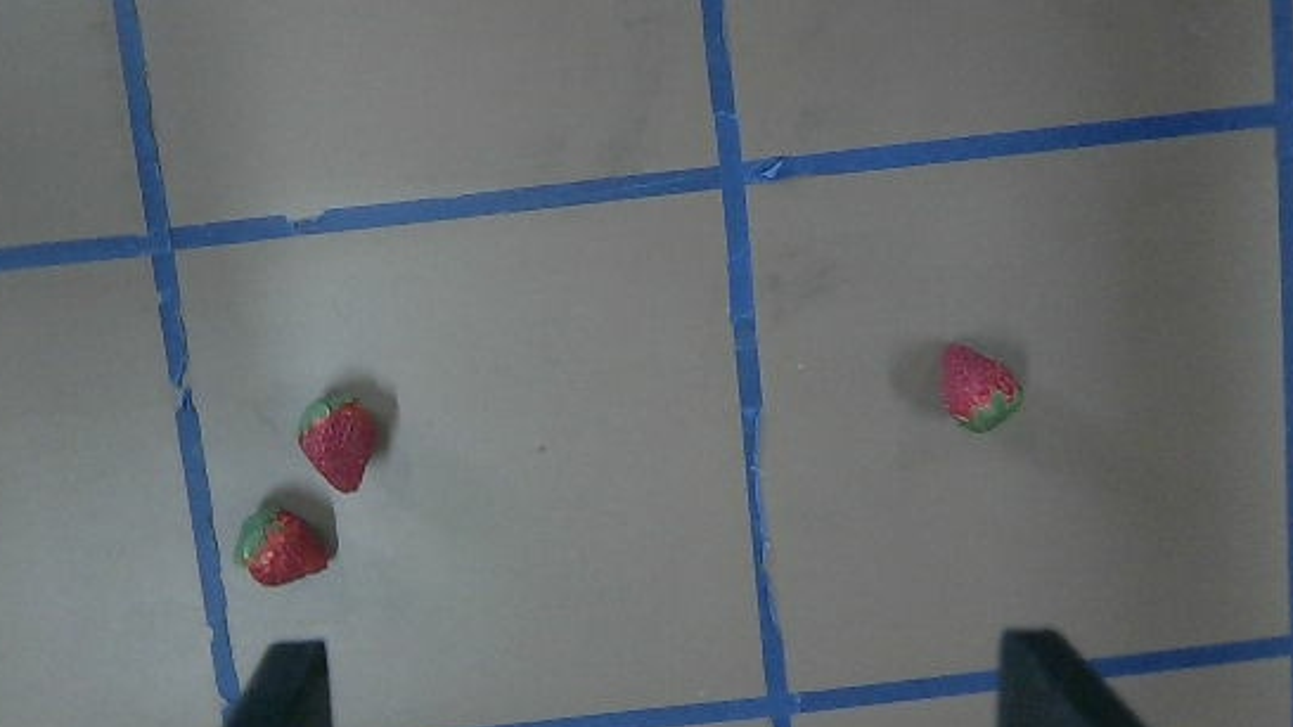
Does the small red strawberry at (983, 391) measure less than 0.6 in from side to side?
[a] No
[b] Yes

a

